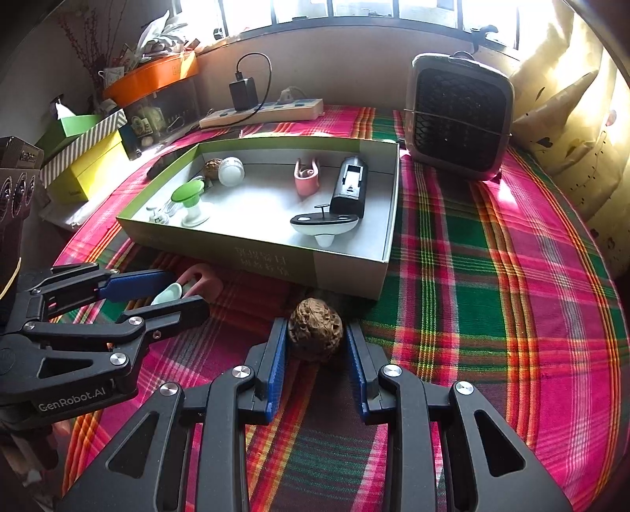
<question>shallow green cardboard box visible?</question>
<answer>Yes.</answer>
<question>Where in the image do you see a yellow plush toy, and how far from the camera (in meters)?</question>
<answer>There isn't a yellow plush toy in this view.</answer>
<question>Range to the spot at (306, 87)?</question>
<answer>The scene depth at the spot at (306, 87) is 0.454 m.</answer>
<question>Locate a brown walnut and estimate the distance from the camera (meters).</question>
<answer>(315, 335), 0.101 m</answer>
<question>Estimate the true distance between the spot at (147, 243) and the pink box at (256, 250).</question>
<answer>I can't answer that: there isn't a pink box in the photo.</answer>
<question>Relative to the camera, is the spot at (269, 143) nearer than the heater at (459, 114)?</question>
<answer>No.</answer>
